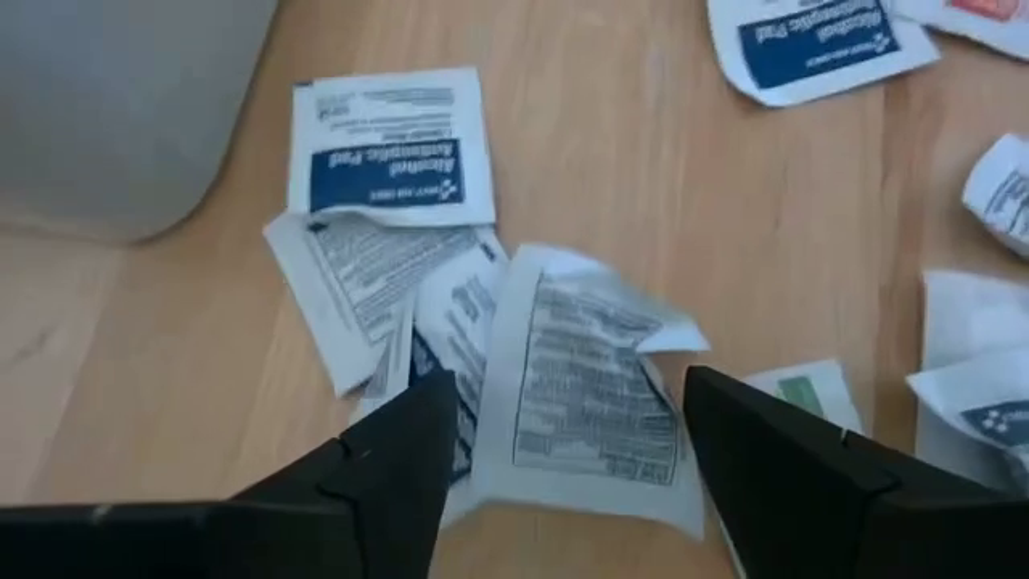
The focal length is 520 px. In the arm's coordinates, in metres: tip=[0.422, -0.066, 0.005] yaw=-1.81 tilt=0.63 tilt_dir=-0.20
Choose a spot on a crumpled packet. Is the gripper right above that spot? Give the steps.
Crumpled packet: at (587, 386)
Spot straight below the gripper: (566, 386)
Error right in the picture ≈ 0.005 m
Error up in the picture ≈ 0.000 m
Picture right, in the arm's axes = (cos(yaw), sin(yaw)) = (cos(-1.81), sin(-1.81)) = (-0.237, -0.972)
Picture up, in the arm's axes = (-sin(yaw), cos(yaw)) = (0.972, -0.237)
Move = error right * picture right + error up * picture up = 0.005 * (-0.237, -0.972) + 0.000 * (0.972, -0.237) = (-0.001, -0.005) m
Target = tip + move = (0.422, -0.066) + (-0.001, -0.005) = (0.421, -0.071) m
Distance to move = sqrt((-0.001)^2 + (-0.005)^2) = 0.005 m
Lined up (within 0.02 m)? 0.005 < 0.02, so yes
